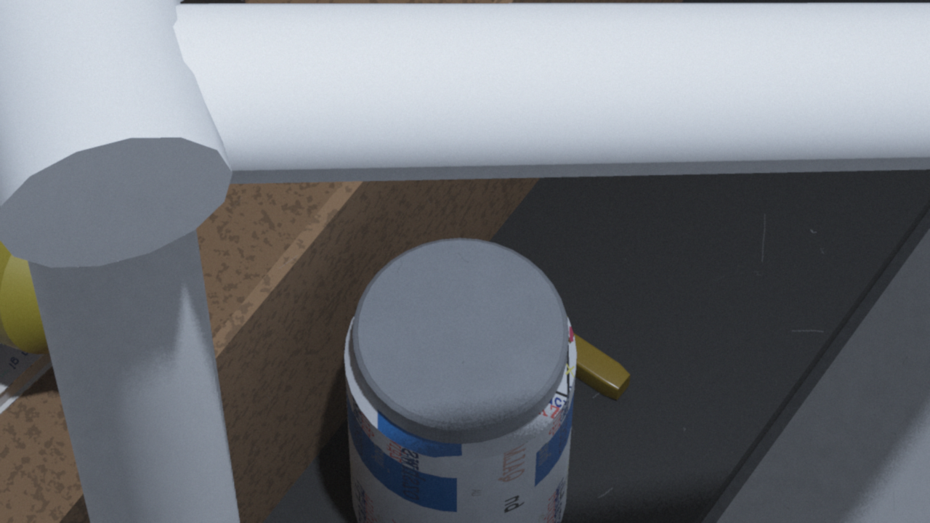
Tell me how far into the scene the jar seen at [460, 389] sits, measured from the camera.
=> Approximately 1.29 m.
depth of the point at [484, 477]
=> 1.31 m.
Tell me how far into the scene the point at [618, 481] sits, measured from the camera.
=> The depth is 1.43 m.
